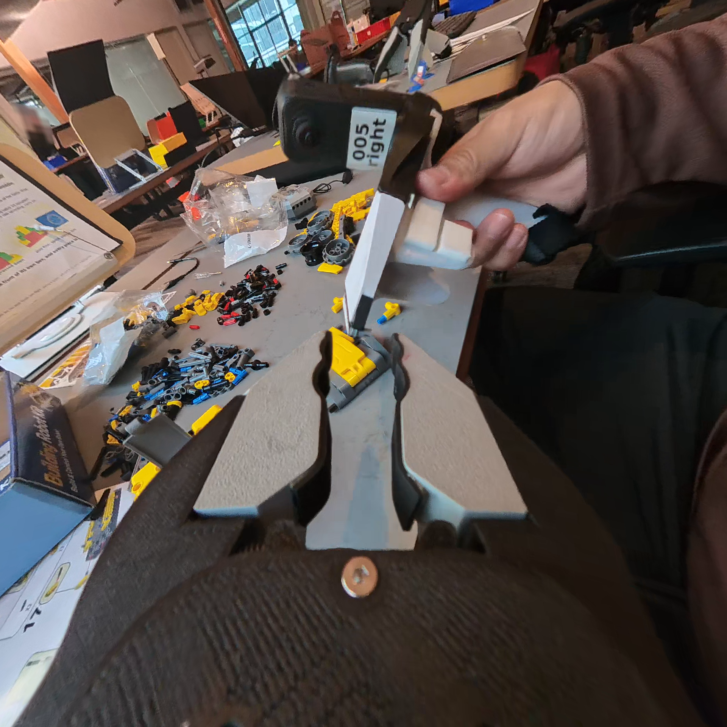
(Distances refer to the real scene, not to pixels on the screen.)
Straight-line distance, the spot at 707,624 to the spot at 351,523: 18.7 cm.
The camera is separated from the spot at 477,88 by 47.9 cm.
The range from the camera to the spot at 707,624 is 15.5 cm.
